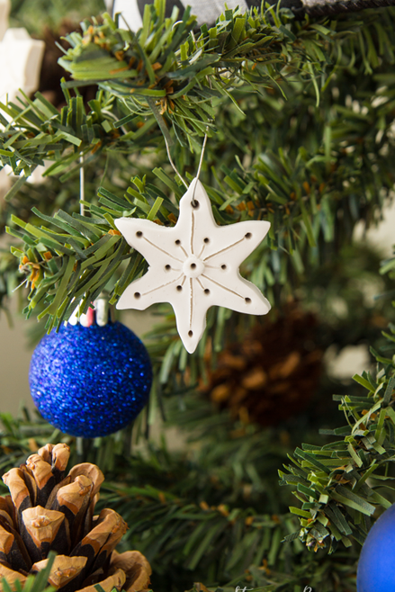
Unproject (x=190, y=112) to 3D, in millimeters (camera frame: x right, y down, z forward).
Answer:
(-3, -77, 216)

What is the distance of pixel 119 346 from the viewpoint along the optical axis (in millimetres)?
273

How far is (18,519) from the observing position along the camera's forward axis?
0.23 meters

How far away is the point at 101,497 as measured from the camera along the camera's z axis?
306mm

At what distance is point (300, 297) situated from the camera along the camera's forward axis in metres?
0.65

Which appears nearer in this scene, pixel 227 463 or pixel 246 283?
pixel 246 283

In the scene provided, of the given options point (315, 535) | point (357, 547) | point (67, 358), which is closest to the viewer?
point (315, 535)

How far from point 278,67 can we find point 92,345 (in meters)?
0.17

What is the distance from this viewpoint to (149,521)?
31cm

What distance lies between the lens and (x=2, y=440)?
318 mm

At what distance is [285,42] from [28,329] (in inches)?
16.2

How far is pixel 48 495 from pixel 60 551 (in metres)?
0.02

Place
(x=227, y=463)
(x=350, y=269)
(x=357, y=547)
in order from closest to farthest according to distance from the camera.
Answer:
(x=357, y=547) < (x=227, y=463) < (x=350, y=269)

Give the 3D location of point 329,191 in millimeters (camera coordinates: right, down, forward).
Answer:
(86, -68, 330)

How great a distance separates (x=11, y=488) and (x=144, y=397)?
8 cm

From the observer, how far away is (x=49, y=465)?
0.24 meters

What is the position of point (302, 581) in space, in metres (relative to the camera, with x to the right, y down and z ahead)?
(0.06, 0.16, 0.29)

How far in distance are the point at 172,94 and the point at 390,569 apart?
0.21 m

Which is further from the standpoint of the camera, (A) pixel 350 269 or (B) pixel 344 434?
(A) pixel 350 269

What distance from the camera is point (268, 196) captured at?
290 millimetres

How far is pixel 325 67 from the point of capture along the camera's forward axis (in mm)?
288

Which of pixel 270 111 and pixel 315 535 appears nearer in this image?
pixel 315 535

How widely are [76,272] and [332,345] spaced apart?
1.44 feet
